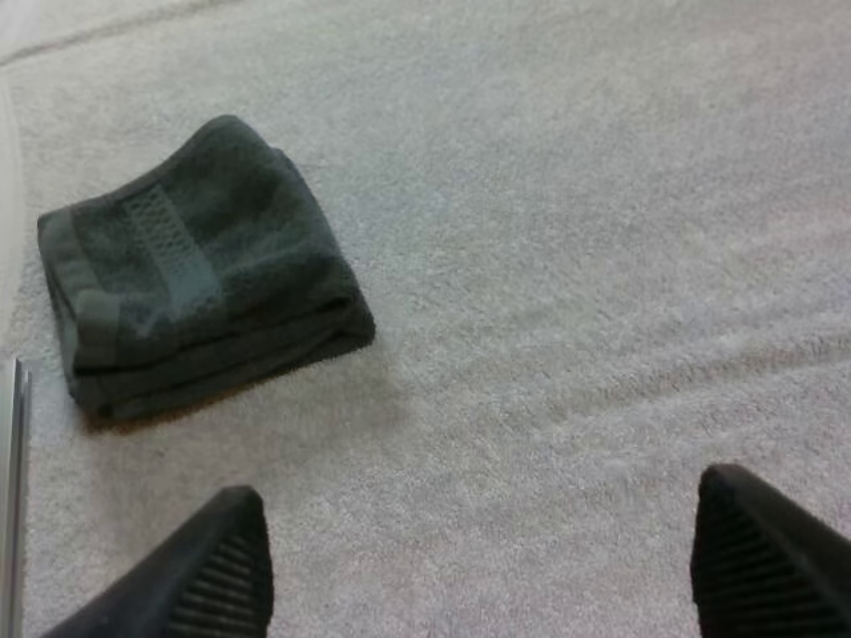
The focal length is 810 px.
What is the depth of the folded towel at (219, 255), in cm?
42.3
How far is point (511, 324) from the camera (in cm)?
43.1
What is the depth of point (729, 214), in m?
0.465
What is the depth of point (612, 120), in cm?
51.8
